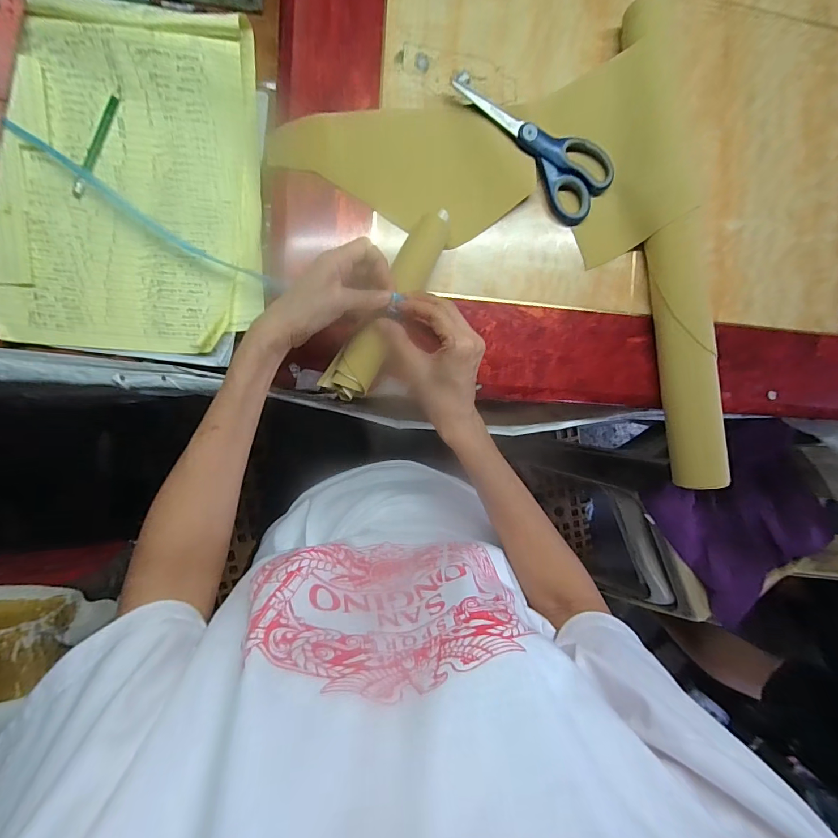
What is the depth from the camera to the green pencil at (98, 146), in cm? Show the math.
Edges: (117, 94), (75, 198)
Actual size parallel to the image plane ≈ 11.1 cm
Apparent size = √((117 - 75)² + (198 - 94)²) = 112 px
Focal length ≈ 410 px
Distance = focal length · actual size / apparent size = 410 · 11.1 / 112 = 40.6 cm
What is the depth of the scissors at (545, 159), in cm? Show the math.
Edges: (460, 76), (577, 226)
Actual size parallel to the image plane ≈ 19.8 cm
Apparent size = √((577 - 460)² + (226 - 76)²) = 190 px
Distance = focal length · actual size / apparent size = 410 · 19.8 / 190 = 42.7 cm
